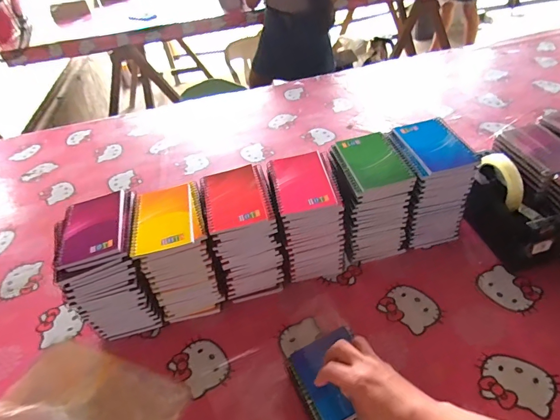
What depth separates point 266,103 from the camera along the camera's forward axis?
108.1cm

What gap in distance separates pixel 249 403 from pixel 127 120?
941 millimetres

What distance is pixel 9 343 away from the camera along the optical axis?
609 mm

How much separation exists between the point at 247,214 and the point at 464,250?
37.4 centimetres

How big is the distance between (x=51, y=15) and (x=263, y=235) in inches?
89.30

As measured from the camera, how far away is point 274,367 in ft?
1.70

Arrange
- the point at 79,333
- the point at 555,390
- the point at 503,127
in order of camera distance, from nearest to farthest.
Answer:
the point at 555,390, the point at 79,333, the point at 503,127

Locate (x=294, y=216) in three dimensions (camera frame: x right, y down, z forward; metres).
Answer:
(0.021, 0.009, 0.521)

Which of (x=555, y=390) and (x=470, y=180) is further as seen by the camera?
(x=470, y=180)

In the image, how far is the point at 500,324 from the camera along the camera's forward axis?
1.678 ft

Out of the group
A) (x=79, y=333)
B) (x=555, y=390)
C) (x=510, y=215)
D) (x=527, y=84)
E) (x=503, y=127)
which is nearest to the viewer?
(x=555, y=390)

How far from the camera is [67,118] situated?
7.583 ft

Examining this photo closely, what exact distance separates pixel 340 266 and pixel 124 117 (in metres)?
0.88

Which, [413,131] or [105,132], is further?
[105,132]

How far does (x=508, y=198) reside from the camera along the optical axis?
0.56 metres

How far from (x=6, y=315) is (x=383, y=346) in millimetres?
615

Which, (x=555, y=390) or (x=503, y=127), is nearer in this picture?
(x=555, y=390)

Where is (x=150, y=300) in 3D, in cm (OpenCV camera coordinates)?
(-19.0, 13.3, 55.9)

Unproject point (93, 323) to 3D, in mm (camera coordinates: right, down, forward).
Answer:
(-272, 166, 558)

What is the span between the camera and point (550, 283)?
541 mm

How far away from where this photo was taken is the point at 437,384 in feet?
1.52

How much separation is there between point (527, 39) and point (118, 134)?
4.380 ft

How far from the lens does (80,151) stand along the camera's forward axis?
1.02m
